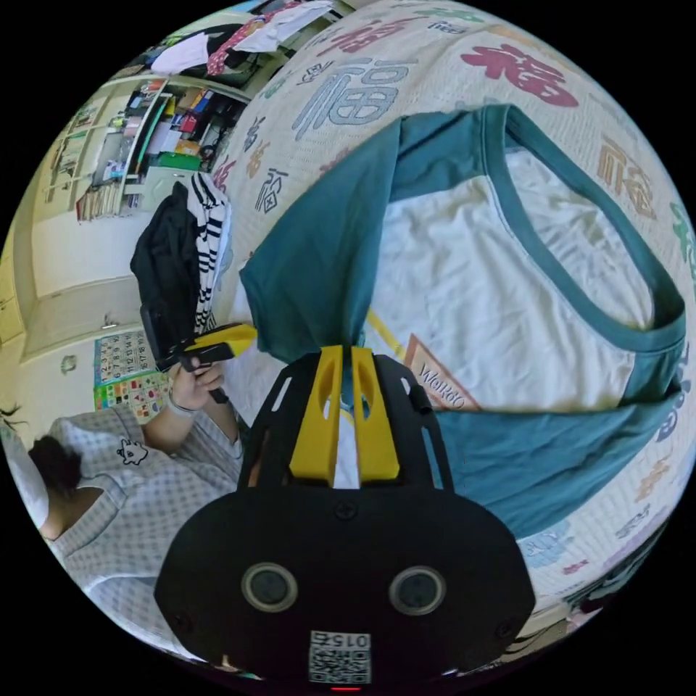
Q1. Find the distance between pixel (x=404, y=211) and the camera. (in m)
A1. 0.130 m

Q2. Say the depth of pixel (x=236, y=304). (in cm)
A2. 29.9 cm

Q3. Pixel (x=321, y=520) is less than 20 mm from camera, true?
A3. no

